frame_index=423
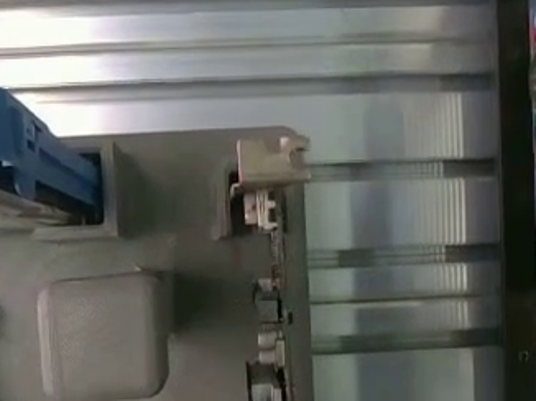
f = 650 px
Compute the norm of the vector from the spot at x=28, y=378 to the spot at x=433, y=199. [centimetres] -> roughly 20.1 cm
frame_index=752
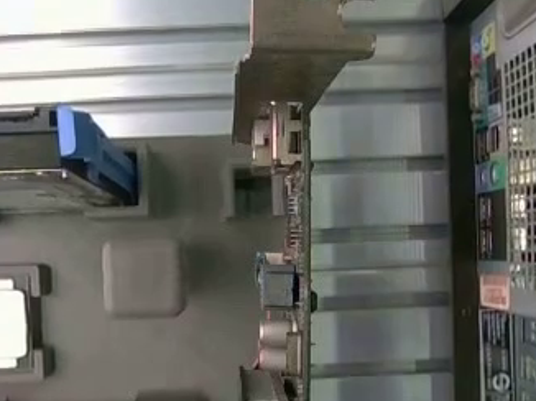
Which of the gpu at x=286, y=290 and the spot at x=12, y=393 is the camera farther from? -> the spot at x=12, y=393
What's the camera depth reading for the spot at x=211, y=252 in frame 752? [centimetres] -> roughly 36.9 cm
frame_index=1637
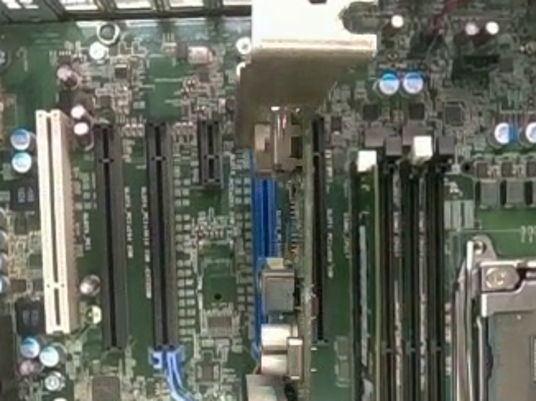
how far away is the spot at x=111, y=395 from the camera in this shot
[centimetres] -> roughly 25.5 cm
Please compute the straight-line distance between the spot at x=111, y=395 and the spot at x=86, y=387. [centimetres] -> roughly 1.1 cm
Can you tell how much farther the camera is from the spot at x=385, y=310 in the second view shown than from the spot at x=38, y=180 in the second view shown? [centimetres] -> roughly 14.8 cm
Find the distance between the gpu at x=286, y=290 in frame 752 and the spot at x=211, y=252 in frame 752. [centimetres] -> roughly 22.8 cm
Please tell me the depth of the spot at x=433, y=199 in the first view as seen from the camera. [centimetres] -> roughly 30.5 cm
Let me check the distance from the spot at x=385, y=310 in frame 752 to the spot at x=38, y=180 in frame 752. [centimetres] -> roughly 22.3 cm
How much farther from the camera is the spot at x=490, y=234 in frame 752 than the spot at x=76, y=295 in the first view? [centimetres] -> 20.0 cm
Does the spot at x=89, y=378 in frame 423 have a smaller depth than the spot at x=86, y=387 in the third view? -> yes
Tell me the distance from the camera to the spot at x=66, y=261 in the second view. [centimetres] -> roughly 36.2 cm
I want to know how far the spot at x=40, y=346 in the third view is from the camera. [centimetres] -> roughly 25.2 cm
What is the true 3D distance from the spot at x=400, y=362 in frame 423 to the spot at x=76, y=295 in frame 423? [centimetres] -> roughly 19.1 cm
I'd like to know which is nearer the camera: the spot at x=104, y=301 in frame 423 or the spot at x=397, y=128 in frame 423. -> the spot at x=104, y=301 in frame 423
